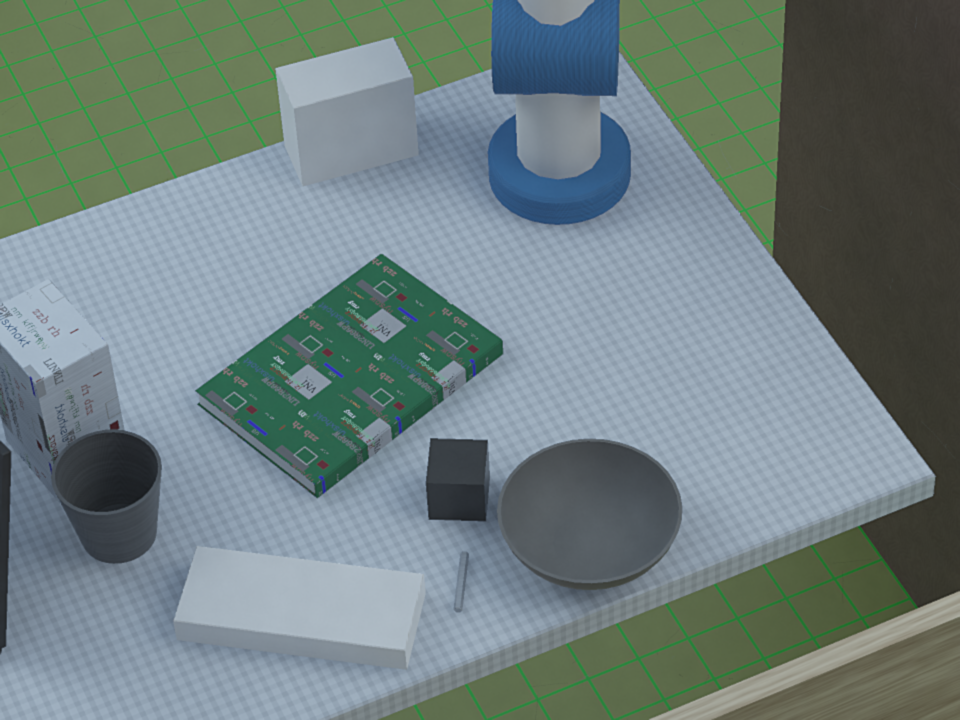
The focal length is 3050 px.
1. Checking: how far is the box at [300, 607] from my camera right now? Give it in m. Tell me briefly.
Roughly 2.43 metres.
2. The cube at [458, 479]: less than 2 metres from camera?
No
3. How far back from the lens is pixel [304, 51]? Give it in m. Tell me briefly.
3.86 metres.
